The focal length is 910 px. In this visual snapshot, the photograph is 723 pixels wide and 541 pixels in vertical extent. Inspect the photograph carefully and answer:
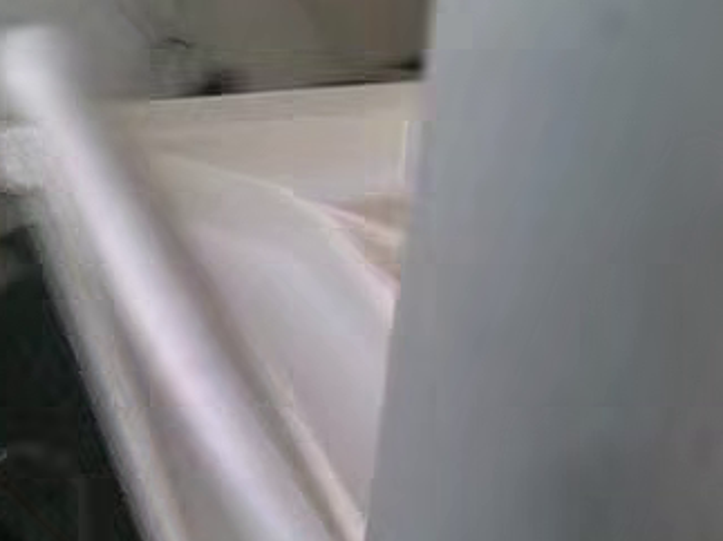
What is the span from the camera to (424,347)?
63 mm

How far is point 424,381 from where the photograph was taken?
64 mm

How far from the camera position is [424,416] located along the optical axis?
0.06m

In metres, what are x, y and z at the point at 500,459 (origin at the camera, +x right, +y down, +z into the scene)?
(0.009, 0.013, 0.060)

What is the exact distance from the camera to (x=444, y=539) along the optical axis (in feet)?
0.21

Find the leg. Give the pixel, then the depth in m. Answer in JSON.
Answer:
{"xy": [630, 374], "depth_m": 0.055}

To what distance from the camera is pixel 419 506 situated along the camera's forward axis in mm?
66

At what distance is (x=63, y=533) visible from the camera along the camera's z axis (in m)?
0.09

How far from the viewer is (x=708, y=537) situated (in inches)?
2.40

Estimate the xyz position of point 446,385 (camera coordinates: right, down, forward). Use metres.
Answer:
(0.006, 0.008, 0.062)

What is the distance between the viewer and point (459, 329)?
6.0cm
